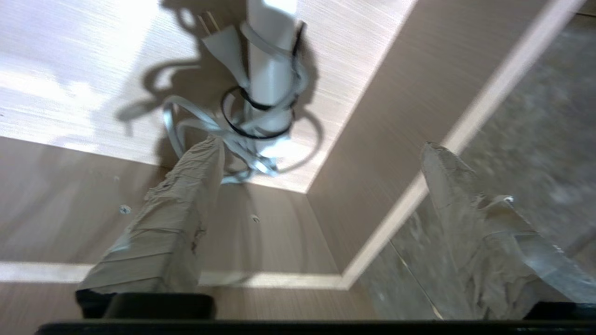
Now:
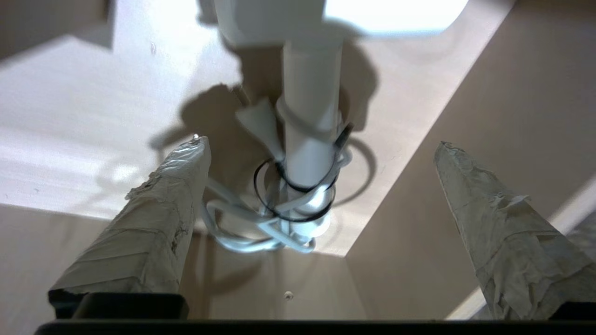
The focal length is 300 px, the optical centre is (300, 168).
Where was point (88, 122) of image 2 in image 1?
[56, 43]
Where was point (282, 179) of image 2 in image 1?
[246, 103]
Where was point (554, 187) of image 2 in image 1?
[468, 93]
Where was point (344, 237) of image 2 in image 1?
[305, 173]
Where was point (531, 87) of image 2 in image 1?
[454, 19]
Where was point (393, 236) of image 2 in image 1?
[348, 164]
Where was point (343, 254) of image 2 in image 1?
[305, 191]
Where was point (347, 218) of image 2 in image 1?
[306, 153]
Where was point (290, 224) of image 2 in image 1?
[254, 142]
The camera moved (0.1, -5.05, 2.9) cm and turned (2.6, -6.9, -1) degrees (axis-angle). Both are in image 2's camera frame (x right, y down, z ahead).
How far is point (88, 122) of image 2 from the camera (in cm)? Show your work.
In image 1: (56, 43)
Lens distortion: small
With the camera's turn undone = (56, 43) rotated by (-2.6, 6.9, 1) degrees = (116, 65)
Disparity in y = 65 - 122 = -57 px
Pixels from centre = 65 - 168 = -103 px
Depth = (focal length * move down - pixels from centre * move ahead) / disparity = (300 * (-5.05) - (-103) * 2.9) / (-57) = (-1515 - (-298.7)) / (-57) = -1216.3 / (-57) = 21.3 cm
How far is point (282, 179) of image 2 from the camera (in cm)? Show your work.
In image 1: (246, 103)
Lens distortion: small
With the camera's turn undone = (246, 103) rotated by (-2.6, 6.9, 1) degrees = (284, 117)
Disparity in y = 117 - 179 = -62 px
Pixels from centre = 117 - 168 = -51 px
Depth = (focal length * move down - pixels from centre * move ahead) / disparity = (300 * (-5.05) - (-51) * 2.9) / (-62) = (-1515 - (-147.9)) / (-62) = -1367.1 / (-62) = 22.0 cm
